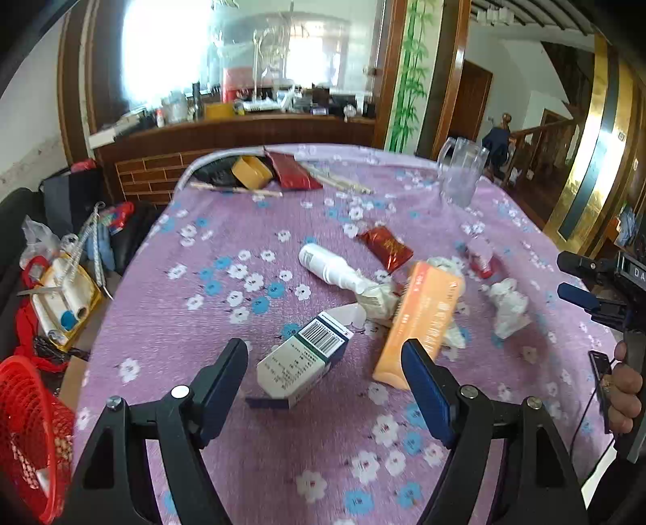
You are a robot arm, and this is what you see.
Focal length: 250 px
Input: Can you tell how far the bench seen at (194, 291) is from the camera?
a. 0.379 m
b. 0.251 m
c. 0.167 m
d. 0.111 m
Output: b.
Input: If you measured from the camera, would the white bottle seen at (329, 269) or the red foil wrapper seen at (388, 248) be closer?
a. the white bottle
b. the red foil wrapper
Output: a.
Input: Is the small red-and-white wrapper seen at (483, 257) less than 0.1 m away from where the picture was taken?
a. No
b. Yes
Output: a.
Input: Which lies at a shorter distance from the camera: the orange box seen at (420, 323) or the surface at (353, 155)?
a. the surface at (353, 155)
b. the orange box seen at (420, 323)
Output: b.
